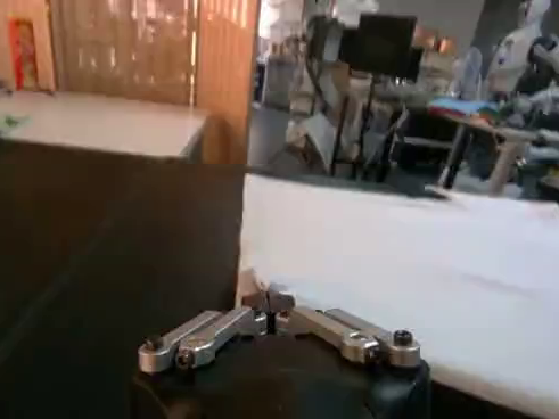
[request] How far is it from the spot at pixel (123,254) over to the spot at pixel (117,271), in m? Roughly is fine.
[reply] That's roughly 0.03 m.
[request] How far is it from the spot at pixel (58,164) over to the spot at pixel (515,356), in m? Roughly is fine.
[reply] That's roughly 0.66 m.
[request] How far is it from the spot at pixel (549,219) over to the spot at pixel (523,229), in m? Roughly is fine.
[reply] That's roughly 0.10 m.
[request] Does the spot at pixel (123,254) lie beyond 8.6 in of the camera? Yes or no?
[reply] yes
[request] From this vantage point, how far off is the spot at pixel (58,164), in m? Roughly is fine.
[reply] That's 0.60 m.
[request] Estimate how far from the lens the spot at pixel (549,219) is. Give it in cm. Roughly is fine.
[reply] 67 cm.
